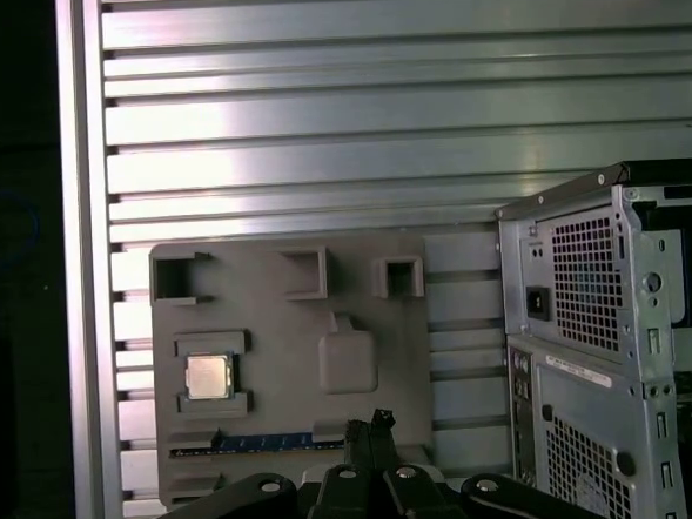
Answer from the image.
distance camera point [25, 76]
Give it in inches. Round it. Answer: 48
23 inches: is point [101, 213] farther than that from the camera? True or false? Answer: False
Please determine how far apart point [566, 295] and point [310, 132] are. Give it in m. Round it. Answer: 0.23
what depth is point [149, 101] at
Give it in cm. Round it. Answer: 38
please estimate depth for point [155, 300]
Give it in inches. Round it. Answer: 13
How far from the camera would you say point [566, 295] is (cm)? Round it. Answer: 31
